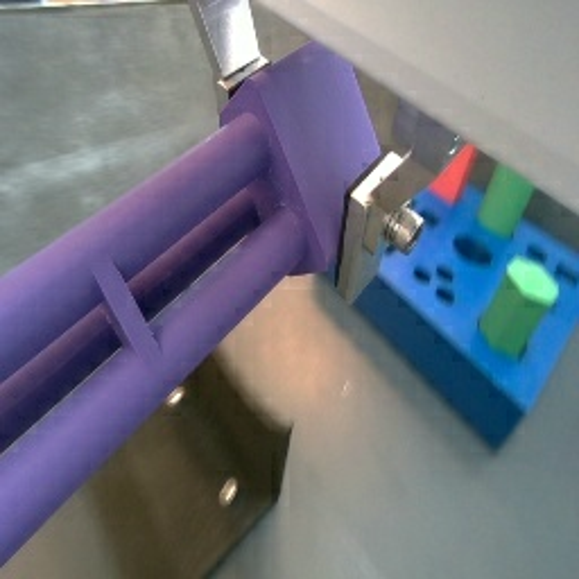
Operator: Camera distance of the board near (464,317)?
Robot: 326 mm, roughly.
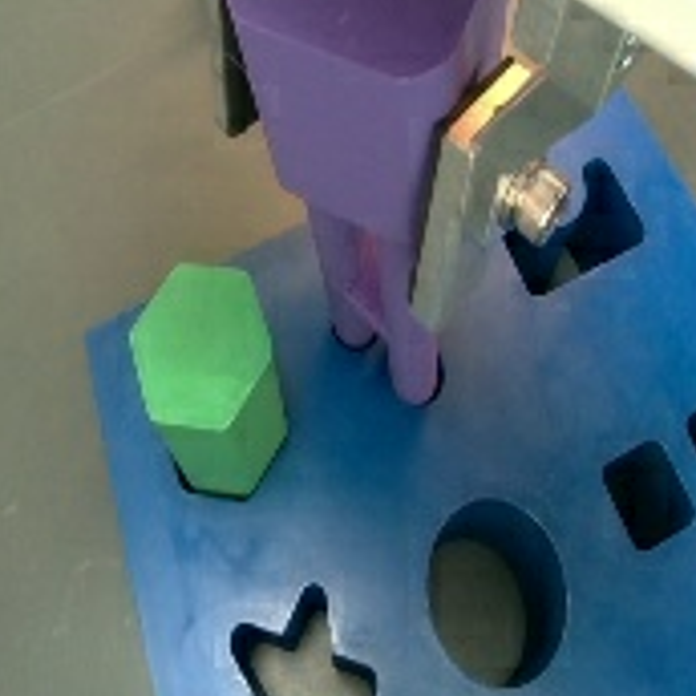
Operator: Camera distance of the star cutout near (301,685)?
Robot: 241 mm, roughly.
